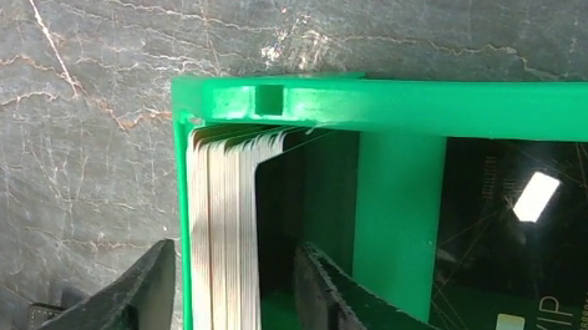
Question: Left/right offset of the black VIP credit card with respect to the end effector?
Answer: Right by 9.5 centimetres.

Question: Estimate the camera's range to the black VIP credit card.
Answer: 15.4 centimetres.

